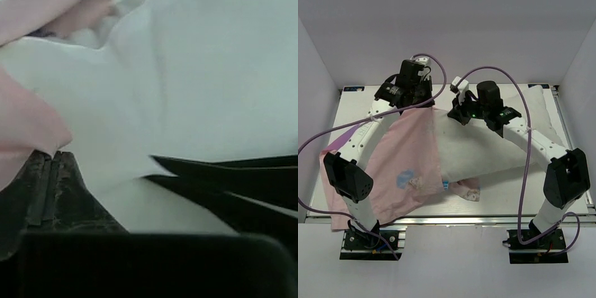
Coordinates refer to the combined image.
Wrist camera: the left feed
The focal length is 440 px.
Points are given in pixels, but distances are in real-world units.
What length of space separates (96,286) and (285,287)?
14mm

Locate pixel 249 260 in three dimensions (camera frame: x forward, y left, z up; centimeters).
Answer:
(3.6, -0.7, -0.8)

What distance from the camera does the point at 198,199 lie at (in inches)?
7.49

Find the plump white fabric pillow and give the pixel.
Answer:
[281,28]

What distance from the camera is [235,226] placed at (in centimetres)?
18.0

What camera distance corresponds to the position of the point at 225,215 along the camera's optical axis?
182 mm

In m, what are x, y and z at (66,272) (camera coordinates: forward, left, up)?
(0.033, 0.006, -0.009)

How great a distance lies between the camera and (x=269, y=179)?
6.73 inches

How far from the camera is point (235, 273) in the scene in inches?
1.38

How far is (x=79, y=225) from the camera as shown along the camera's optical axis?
3.34 inches

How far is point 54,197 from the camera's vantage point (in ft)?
0.328

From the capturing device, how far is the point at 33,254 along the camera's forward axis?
0.136 feet
